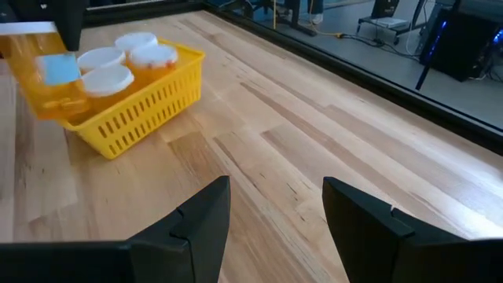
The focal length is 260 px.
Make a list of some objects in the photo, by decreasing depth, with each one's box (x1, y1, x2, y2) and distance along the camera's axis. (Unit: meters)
black computer case: [420, 9, 501, 82], 2.157 m
yellow plastic basket: [59, 39, 205, 159], 0.226 m

